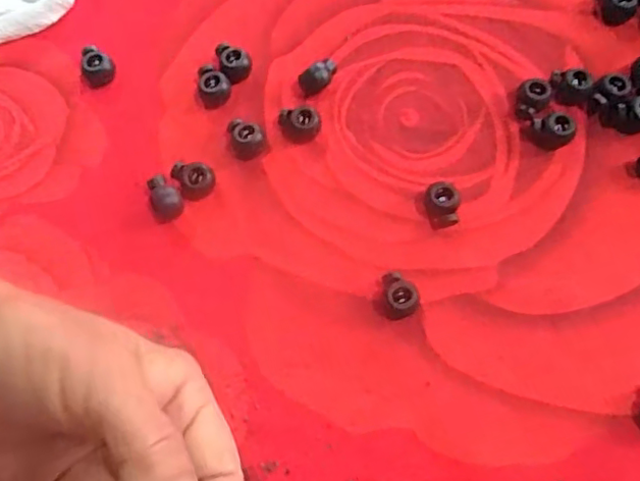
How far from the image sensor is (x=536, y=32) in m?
0.297

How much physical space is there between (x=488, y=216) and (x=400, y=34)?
103 millimetres

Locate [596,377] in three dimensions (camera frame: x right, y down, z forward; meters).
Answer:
(0.109, 0.054, 0.239)

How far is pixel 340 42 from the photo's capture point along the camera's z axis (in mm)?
301

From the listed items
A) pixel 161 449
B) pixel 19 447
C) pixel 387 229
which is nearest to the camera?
pixel 161 449

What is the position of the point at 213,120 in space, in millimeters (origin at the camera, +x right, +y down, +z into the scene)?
(-51, -57, 290)

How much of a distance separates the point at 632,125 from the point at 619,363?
10.9 cm

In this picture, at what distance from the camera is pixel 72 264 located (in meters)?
0.269

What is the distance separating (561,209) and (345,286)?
0.101 m

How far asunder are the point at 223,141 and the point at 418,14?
116mm

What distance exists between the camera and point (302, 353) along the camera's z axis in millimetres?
254

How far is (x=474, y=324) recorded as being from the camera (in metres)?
0.253

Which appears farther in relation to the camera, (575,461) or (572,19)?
(572,19)

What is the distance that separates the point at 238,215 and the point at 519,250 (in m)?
0.125

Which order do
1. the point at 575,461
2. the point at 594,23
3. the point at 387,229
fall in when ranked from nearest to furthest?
the point at 575,461 < the point at 387,229 < the point at 594,23

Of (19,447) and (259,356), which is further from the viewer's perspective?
(259,356)

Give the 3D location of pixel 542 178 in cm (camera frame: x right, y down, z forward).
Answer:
(10.0, -2.8, 27.3)

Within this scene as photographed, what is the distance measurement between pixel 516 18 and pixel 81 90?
0.216 m

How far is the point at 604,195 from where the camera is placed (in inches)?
10.65

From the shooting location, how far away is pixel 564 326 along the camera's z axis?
245mm

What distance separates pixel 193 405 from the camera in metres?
0.208

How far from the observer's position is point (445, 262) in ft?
0.868
